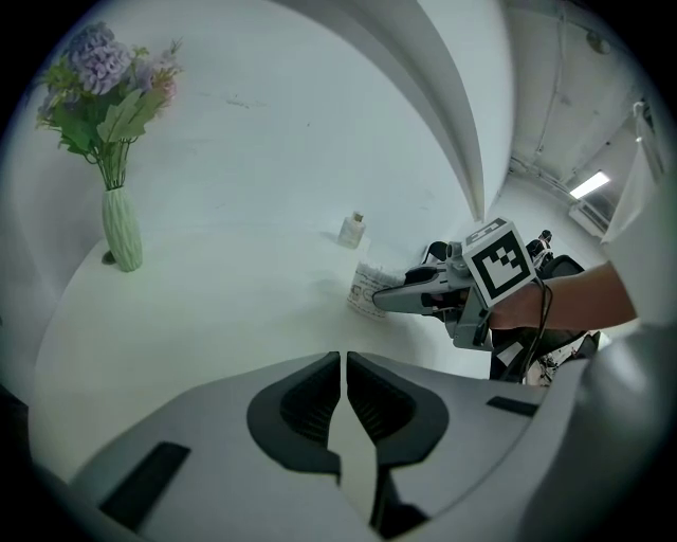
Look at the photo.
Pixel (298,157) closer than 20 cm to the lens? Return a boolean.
False

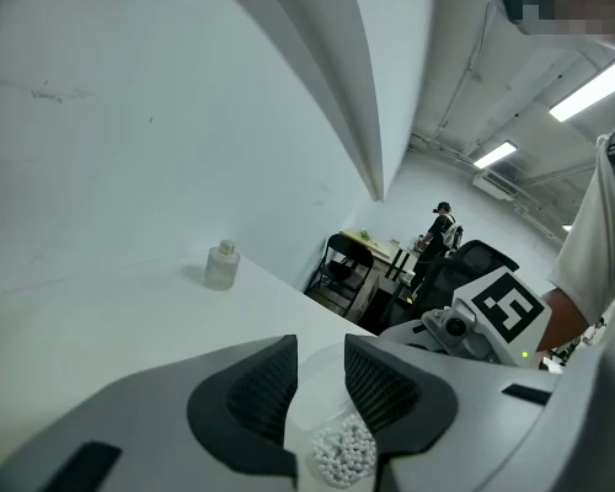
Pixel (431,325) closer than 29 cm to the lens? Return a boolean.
True

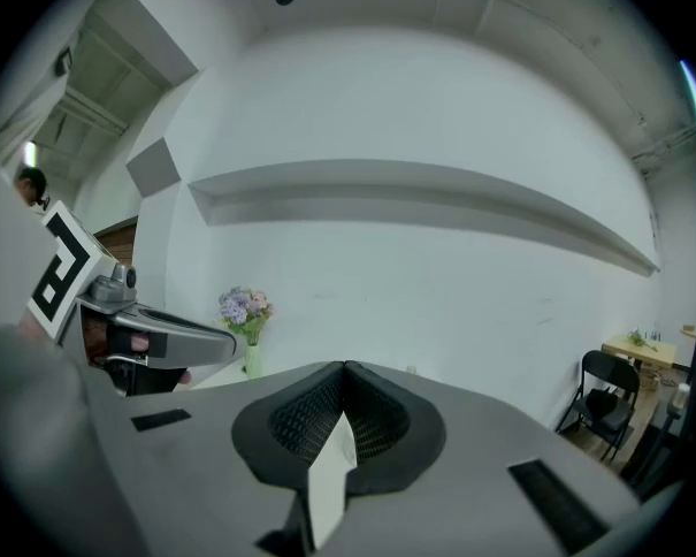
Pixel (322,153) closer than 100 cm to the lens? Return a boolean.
True

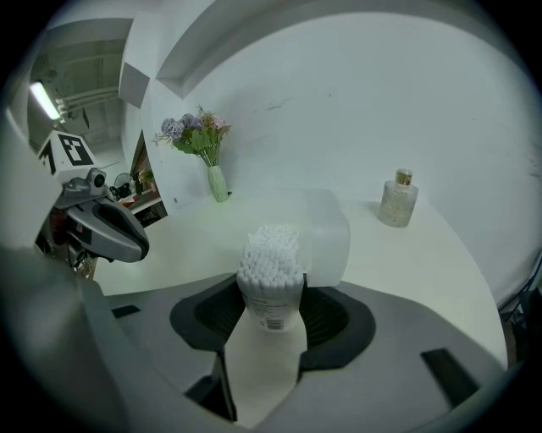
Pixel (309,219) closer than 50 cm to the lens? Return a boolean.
True

